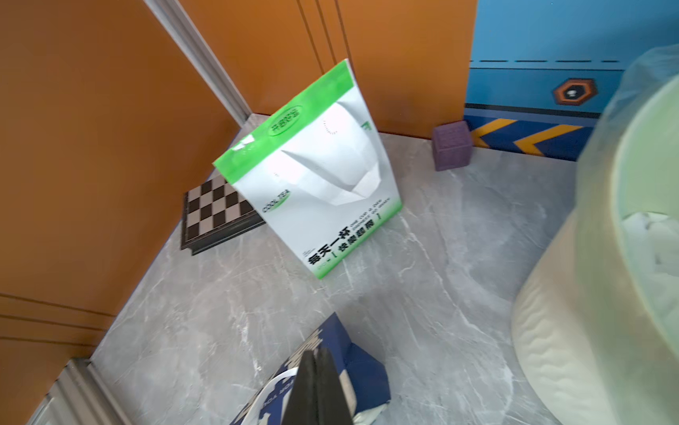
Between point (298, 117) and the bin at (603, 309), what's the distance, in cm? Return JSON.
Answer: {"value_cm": 29.9}
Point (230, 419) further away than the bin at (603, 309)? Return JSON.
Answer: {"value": true}
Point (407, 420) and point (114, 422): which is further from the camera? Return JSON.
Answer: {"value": "point (114, 422)"}
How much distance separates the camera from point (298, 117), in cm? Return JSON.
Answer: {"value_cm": 32.4}
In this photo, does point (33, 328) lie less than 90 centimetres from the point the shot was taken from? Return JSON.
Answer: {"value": true}
